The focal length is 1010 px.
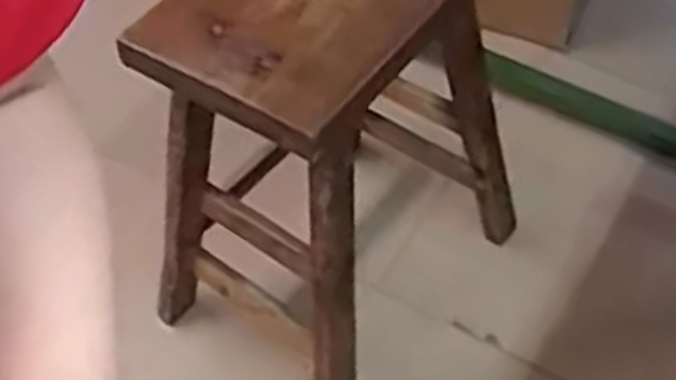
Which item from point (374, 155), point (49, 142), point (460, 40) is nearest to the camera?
point (49, 142)

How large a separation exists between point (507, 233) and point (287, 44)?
0.483 metres

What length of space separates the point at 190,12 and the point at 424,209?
0.482 meters

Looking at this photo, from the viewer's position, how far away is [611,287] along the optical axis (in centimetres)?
120.8

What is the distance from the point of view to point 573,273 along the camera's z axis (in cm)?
121.0

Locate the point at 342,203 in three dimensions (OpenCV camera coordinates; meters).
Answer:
(0.005, 0.012, 0.923)

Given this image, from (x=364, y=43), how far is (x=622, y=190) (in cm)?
57.3

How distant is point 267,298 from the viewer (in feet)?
3.479

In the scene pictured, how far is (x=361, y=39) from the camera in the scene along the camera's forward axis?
2.747 feet

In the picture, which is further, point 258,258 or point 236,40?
point 258,258

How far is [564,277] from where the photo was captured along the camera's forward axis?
1.208 meters

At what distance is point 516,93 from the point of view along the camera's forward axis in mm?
1333

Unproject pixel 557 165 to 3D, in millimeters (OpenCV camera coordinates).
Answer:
(278, -31, 1261)

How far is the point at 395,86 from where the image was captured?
1.131 m

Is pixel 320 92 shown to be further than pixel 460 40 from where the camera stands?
No

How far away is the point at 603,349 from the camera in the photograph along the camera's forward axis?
1.161 m

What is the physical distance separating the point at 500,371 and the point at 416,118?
304 mm

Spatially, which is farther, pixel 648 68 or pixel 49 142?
pixel 648 68

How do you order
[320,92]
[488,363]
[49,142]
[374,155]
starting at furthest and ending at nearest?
1. [374,155]
2. [488,363]
3. [320,92]
4. [49,142]

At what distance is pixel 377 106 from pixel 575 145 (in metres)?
0.279

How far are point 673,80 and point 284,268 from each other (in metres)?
0.673

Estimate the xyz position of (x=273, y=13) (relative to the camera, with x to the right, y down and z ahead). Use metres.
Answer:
(-0.054, -0.150, 0.860)

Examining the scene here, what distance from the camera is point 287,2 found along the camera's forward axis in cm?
87.2
